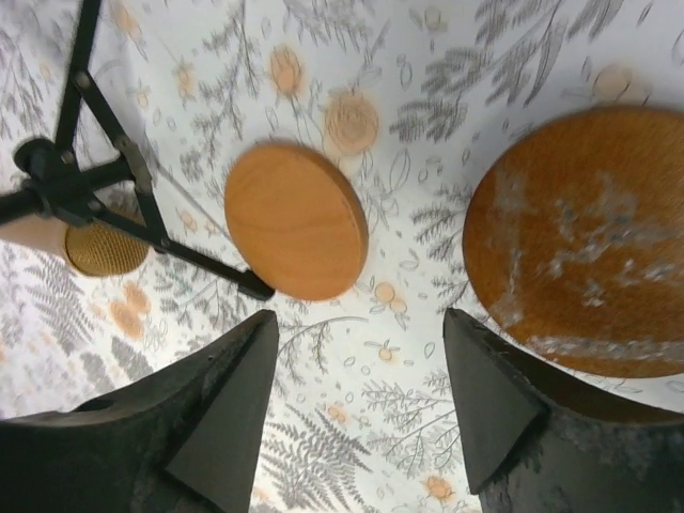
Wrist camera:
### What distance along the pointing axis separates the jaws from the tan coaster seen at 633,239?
Around 2.8 cm

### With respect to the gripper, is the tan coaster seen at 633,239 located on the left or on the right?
Right

